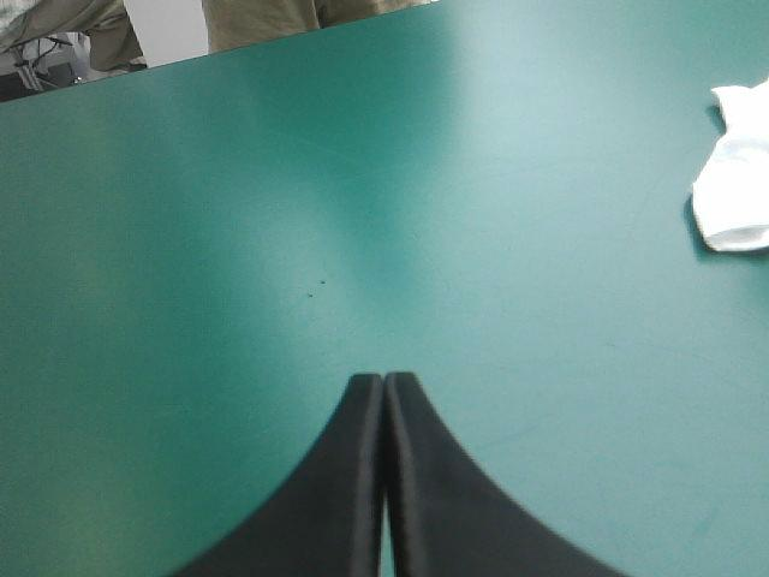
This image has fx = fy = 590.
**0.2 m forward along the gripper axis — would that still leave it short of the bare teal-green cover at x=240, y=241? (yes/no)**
yes

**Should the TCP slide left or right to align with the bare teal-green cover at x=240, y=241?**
left

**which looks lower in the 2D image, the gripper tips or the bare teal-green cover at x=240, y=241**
the gripper tips

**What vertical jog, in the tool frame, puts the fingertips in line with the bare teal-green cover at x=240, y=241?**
down: 0.068 m

